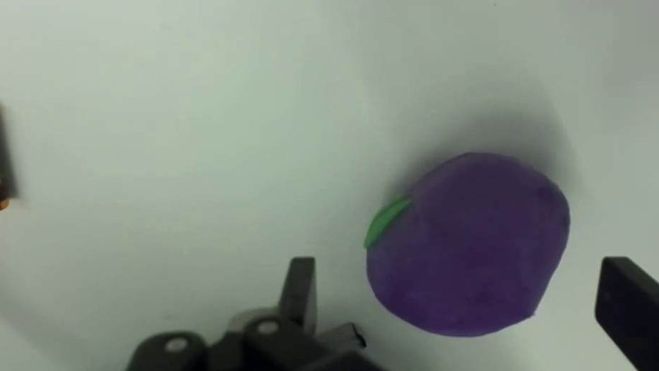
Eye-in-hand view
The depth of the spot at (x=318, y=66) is 22.2 cm.
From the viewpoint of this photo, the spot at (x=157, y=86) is 22.6 cm away.
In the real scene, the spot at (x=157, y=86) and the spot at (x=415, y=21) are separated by 11.0 cm, point to point.
